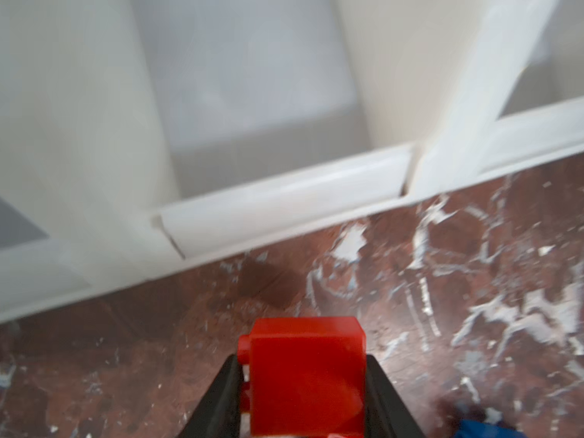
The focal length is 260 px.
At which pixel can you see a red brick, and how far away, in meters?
(308, 392), 0.084 meters

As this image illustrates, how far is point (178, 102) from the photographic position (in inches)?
5.06

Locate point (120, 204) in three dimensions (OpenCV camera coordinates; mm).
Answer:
(-47, -4, 74)

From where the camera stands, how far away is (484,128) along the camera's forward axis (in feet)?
0.286

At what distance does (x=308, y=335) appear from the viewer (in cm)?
8.6

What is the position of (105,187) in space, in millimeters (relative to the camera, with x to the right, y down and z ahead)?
(-48, -7, 69)

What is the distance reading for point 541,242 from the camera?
14.6cm

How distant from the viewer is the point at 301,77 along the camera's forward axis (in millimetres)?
133

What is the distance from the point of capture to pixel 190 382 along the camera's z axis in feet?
0.426

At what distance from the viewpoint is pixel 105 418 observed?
127 mm

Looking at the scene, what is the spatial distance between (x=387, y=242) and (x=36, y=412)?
0.608 ft

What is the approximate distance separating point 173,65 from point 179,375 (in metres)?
0.141

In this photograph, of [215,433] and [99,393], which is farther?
[99,393]

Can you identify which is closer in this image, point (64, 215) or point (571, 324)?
point (64, 215)

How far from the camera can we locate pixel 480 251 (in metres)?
0.143

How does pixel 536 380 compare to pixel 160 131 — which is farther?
pixel 536 380

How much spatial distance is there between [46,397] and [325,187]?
0.516 feet

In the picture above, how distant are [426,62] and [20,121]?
108 mm
